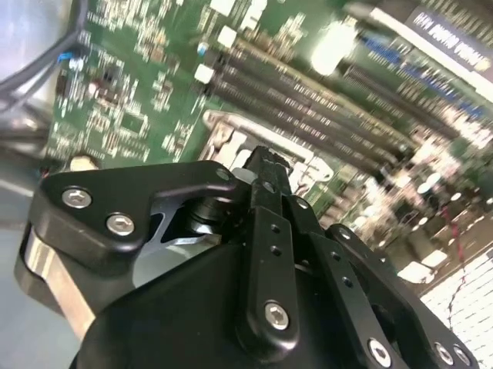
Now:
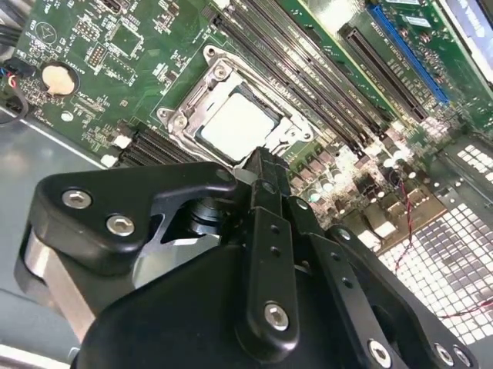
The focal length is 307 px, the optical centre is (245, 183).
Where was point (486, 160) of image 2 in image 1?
out of view
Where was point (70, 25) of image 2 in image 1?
[84, 121]
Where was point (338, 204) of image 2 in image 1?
[377, 234]
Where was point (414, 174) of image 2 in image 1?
[458, 194]
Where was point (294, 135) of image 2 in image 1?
[312, 177]
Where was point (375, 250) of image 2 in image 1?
[428, 280]
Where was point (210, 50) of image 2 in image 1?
[209, 115]
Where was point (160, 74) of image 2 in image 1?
[169, 146]
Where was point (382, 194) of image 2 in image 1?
[425, 219]
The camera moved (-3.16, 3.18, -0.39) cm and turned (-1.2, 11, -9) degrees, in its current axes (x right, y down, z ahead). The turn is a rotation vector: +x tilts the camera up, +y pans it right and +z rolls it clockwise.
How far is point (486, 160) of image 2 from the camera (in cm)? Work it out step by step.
Match in image 1: out of view, so can't triangulate
Depth by eye ≈ 21.6 cm
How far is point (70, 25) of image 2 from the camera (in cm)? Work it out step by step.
Match in image 1: (84, 121)
Lens distortion: small
Corrected for the turn = (84, 121) rotated by (1.2, -11, 9) degrees = (13, 73)
Shift in x = 13 - 70 = -57 px
Pixels from centre = 13 - 245 = -232 px
Depth = (focal length × move right - pixels from centre × move ahead) / shift = (307 × (-3.16) - (-232) × (-0.39)) / (-57) = (-970.12 - 90.48) / (-57) = -1060.6 / (-57) = 18.6 cm
